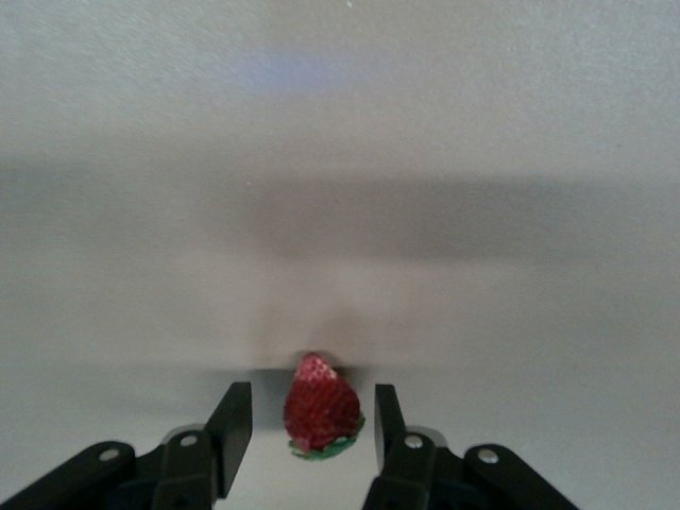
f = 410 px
> The red strawberry width? (Unit: cm)
around 2.6cm
